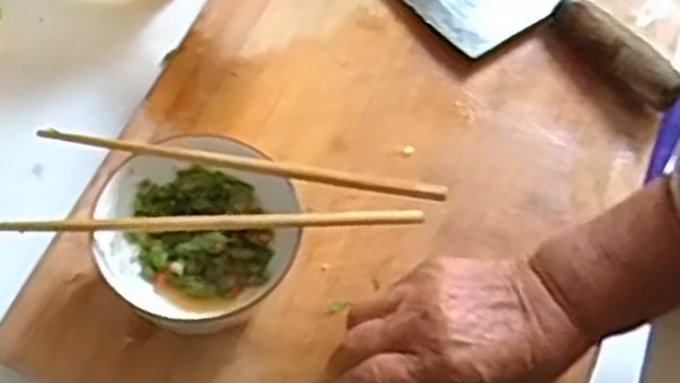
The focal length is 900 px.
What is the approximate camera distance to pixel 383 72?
633mm

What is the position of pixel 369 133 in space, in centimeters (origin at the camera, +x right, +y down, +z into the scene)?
(1.9, -3.9, 60.5)

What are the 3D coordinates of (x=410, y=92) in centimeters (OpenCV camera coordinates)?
(4.7, -6.8, 62.5)

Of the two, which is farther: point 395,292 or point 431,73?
point 431,73

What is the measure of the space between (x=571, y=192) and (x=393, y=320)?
180mm

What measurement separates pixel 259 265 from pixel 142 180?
8.7 centimetres

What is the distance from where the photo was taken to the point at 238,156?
20.08 inches

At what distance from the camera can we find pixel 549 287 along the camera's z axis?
0.470m

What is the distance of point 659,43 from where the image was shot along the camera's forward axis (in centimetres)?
67.1

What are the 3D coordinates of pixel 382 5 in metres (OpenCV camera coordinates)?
(0.030, -0.136, 0.657)

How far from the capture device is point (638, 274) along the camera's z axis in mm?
458

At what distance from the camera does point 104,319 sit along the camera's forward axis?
520mm

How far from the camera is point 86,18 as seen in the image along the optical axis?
0.688 metres

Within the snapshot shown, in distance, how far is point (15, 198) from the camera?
1.943 feet

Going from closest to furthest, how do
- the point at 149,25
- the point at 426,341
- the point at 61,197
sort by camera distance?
the point at 426,341, the point at 61,197, the point at 149,25

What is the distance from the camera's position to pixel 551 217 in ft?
1.907

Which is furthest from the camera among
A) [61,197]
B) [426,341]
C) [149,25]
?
[149,25]

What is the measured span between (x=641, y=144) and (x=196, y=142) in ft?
0.983

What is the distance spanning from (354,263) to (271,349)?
7.4cm

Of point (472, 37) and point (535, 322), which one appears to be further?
point (472, 37)

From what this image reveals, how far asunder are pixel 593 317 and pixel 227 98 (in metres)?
0.279

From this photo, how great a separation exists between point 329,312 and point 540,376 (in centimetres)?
12.9
